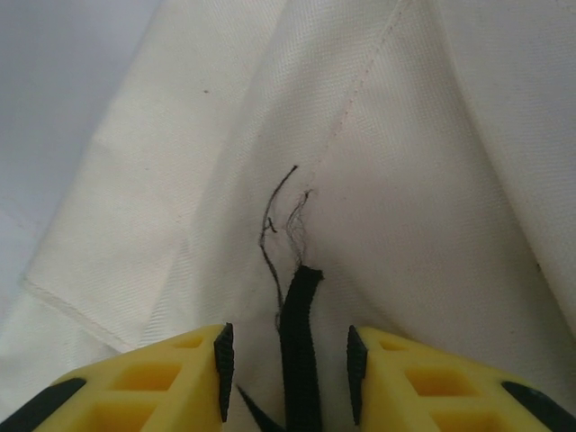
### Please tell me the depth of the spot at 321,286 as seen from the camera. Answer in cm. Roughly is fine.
I'd say 11 cm.

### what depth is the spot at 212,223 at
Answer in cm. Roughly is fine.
The camera is 11 cm from the spot at 212,223.

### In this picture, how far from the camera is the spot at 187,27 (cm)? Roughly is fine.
Somewhere near 12 cm.

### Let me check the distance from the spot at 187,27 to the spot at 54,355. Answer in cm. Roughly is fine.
About 13 cm.

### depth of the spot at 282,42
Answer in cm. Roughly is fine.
I'd say 11 cm.

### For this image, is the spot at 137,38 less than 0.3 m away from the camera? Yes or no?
Yes

